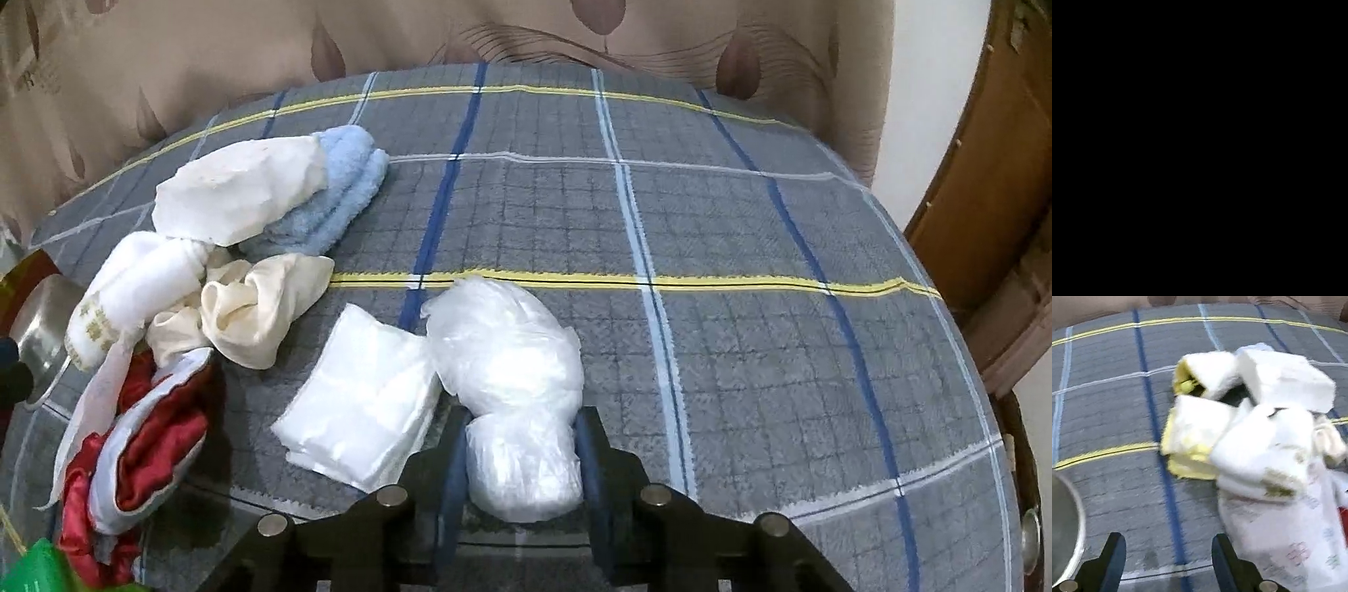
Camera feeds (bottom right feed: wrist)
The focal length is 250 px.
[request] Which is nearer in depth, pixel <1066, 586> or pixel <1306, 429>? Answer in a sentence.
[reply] Looking at pixel <1066, 586> and pixel <1306, 429>, the camera sits closer to pixel <1066, 586>.
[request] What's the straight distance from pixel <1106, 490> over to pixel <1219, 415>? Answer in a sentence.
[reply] The straight-line distance between pixel <1106, 490> and pixel <1219, 415> is 4.5 inches.
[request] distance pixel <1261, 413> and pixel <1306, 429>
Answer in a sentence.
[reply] Pixel <1261, 413> and pixel <1306, 429> sit about 1.4 inches from each other.
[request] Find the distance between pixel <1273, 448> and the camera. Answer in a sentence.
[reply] From the viewpoint of this photo, pixel <1273, 448> is 6.0 inches away.
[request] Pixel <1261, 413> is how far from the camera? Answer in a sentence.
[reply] From where the picture was taken, pixel <1261, 413> is about 7.1 inches away.
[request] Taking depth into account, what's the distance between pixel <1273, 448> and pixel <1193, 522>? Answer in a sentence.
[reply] The Euclidean distance from pixel <1273, 448> to pixel <1193, 522> measures 3.2 inches.
